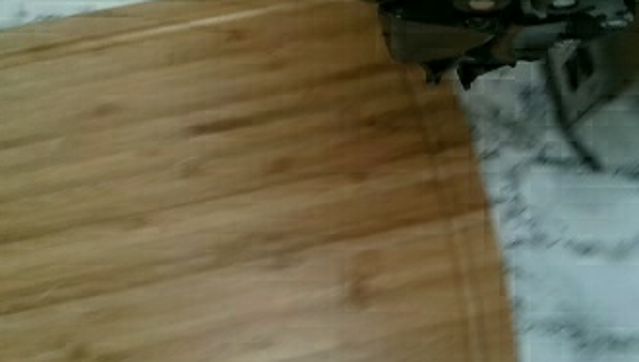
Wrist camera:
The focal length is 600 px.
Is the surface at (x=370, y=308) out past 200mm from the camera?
yes
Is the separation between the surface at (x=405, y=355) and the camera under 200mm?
no
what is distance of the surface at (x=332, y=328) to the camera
304mm
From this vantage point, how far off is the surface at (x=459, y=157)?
327mm
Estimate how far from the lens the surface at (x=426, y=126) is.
332mm
